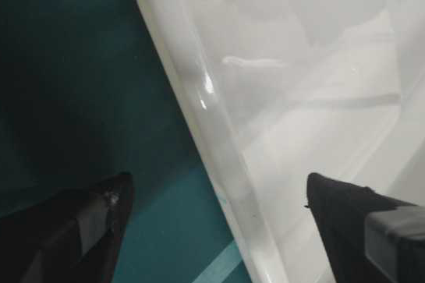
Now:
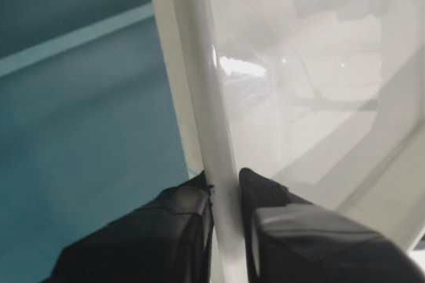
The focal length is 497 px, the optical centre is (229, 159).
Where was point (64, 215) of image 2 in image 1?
out of view
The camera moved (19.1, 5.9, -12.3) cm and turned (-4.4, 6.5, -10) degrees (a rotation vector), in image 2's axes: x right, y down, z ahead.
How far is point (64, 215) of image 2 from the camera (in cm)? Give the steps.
In image 1: out of view, so can't triangulate
Depth by eye ≈ 43.9 cm
